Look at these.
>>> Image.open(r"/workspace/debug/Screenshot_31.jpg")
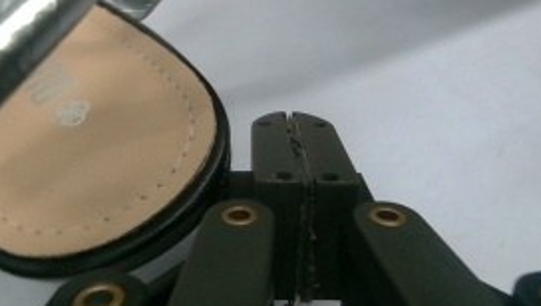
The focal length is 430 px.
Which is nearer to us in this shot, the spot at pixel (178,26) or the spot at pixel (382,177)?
The spot at pixel (382,177).
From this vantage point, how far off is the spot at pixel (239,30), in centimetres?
~16.8 cm.
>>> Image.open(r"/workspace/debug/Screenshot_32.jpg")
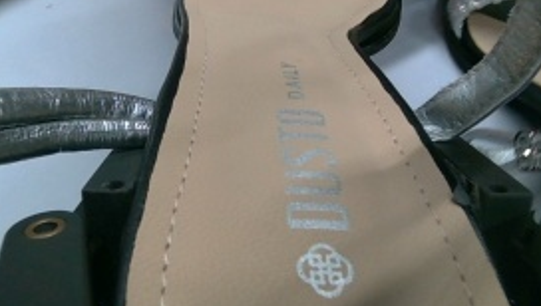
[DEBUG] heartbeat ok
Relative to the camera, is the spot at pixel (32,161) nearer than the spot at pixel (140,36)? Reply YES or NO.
YES.
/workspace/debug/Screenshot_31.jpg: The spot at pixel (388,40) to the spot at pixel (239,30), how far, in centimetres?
~5.7 cm.
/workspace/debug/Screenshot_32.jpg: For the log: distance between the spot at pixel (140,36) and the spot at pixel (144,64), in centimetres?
~2.3 cm.
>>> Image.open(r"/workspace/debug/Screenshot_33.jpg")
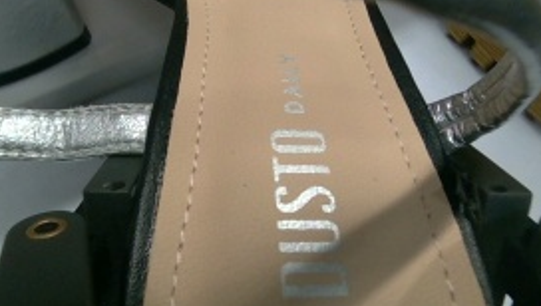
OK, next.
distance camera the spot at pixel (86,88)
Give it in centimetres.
~15.5 cm.
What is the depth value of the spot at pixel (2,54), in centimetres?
~13.8 cm.
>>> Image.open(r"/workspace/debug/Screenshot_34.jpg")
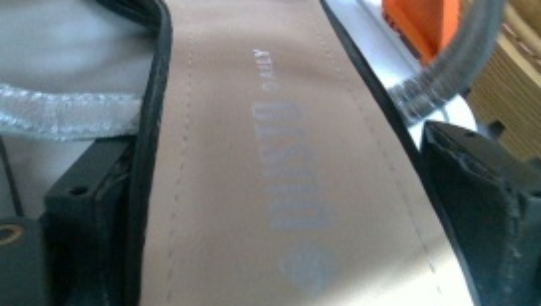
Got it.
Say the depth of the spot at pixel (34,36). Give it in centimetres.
~14.3 cm.
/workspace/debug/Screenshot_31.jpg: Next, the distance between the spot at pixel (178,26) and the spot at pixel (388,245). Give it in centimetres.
~13.2 cm.
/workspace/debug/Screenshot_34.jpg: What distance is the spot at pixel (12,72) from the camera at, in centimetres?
~13.5 cm.
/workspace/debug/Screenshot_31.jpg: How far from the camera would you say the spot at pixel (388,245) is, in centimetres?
~6.7 cm.
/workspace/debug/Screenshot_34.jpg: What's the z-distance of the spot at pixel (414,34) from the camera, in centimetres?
~15.8 cm.
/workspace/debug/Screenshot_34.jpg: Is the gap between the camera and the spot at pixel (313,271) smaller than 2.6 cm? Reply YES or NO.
NO.
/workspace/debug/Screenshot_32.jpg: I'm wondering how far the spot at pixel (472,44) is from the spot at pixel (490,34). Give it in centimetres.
~1.7 cm.
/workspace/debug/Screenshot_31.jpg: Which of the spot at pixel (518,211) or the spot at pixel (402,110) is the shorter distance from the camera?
The spot at pixel (518,211).
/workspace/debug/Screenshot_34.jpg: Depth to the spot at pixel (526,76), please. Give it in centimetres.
~13.9 cm.
